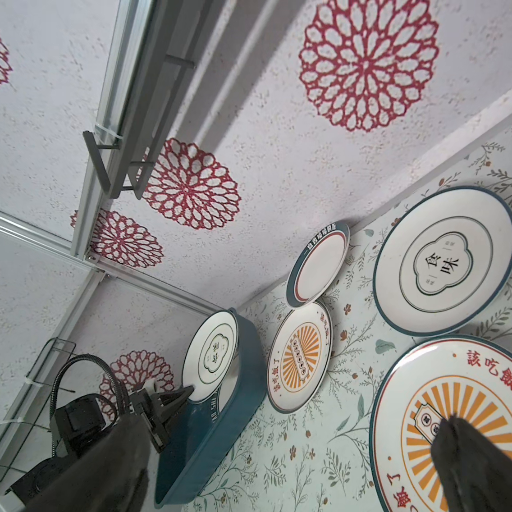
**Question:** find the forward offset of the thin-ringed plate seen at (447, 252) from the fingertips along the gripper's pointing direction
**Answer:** 10.4 in.

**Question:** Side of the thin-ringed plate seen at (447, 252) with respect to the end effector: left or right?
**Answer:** Right.

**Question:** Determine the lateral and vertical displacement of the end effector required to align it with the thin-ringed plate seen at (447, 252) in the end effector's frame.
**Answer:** Right 7.1 in; down 2.5 in.

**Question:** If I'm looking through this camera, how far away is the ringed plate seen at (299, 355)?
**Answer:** 20.4 in.

